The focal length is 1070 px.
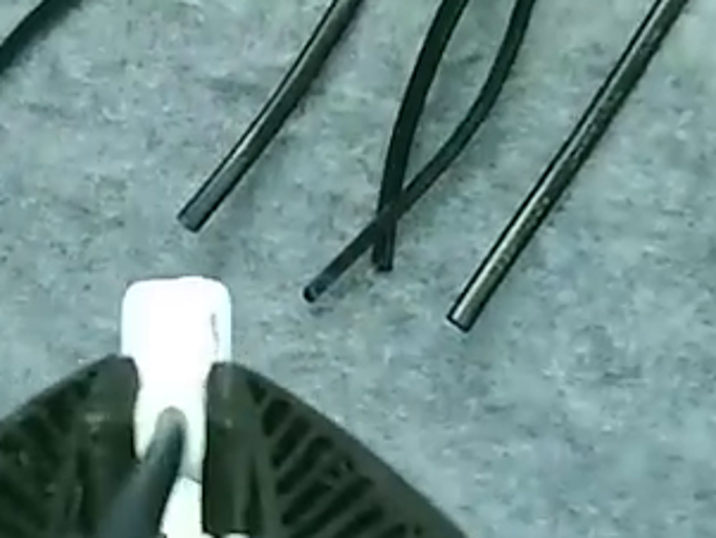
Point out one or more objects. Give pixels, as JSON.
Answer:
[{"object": "white two-prong plug", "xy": [172, 322]}]

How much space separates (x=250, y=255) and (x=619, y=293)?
0.250 ft

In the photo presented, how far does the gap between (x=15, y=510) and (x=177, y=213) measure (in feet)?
0.443

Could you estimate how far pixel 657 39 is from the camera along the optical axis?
21.5 cm

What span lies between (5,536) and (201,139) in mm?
141

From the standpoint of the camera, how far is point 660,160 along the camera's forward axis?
221 mm

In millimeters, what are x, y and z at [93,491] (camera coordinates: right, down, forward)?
(-26, 22, 107)

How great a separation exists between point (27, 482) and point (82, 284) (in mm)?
134

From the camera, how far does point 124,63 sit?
0.226 m

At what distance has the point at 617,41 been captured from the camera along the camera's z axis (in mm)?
218

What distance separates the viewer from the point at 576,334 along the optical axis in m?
0.227

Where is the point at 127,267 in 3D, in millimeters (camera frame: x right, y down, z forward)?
(-51, 0, 232)

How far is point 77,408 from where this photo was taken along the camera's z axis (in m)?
0.116

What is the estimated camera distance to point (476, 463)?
23.2 cm

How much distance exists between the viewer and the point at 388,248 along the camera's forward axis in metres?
0.224
